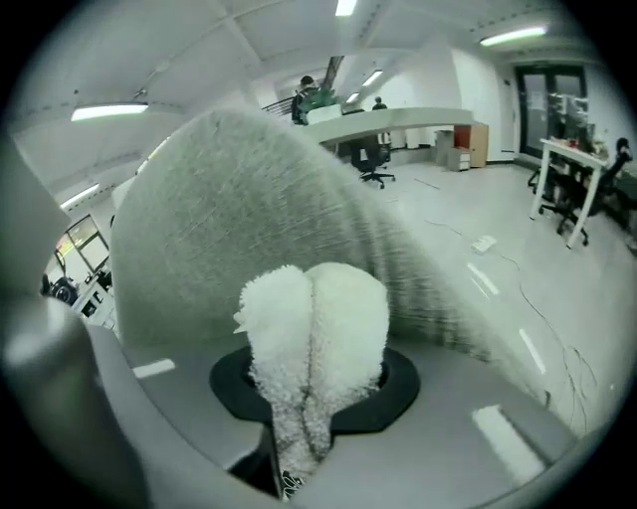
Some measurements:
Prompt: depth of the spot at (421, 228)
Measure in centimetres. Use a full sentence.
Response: Measured from the camera, the spot at (421, 228) is 113.6 cm away.

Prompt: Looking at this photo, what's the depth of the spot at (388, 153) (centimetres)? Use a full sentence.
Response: The spot at (388, 153) is at a depth of 185.9 cm.

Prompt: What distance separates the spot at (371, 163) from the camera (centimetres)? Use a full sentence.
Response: The spot at (371, 163) appears at a camera distance of 184.0 cm.

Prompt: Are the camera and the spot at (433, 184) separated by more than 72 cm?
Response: Yes

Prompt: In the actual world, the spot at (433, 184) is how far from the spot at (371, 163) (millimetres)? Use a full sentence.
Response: The direct distance between the spot at (433, 184) and the spot at (371, 163) works out to 938 mm.

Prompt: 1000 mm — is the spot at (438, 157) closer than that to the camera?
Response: No

